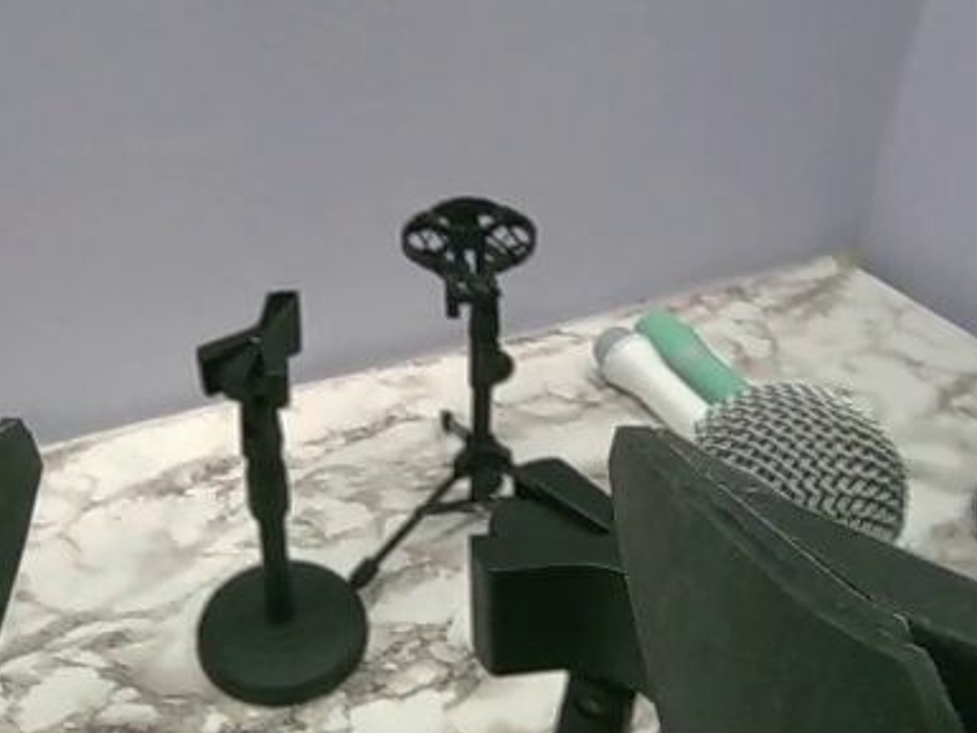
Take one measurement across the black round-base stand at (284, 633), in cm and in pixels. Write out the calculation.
Physical size ≈ 10.4 cm
Opposite edges: (200, 643), (366, 625)
Size in pixels = √((366 - 200)² + (643 - 625)²) = 167 px
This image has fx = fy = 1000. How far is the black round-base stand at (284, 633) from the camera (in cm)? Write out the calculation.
Depth = focal length · physical size / size in pixels = 1000 · 10.4 / 167 = 62.3 cm
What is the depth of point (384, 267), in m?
0.861
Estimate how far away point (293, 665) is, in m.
0.600
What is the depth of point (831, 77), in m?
0.943
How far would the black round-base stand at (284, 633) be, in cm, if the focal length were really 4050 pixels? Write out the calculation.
Depth = focal length · physical size / size in pixels = 4050 · 10.4 / 167 = 252.2 cm
